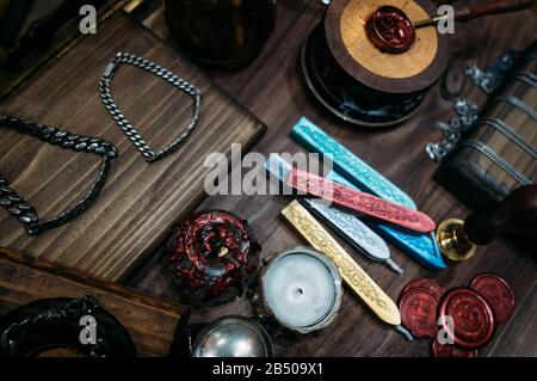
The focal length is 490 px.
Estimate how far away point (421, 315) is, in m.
0.281
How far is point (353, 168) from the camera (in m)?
0.295
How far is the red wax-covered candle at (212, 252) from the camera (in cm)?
24.3
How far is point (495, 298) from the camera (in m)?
0.294
